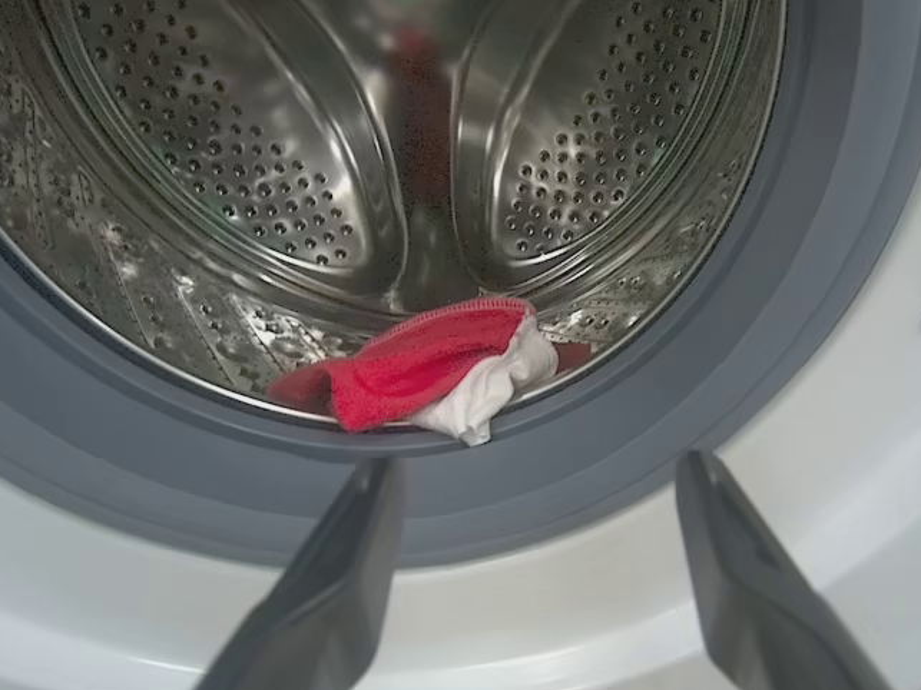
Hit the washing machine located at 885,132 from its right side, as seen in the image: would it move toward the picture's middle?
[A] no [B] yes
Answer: [B] yes
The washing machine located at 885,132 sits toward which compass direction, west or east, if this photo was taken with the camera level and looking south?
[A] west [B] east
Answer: [A] west
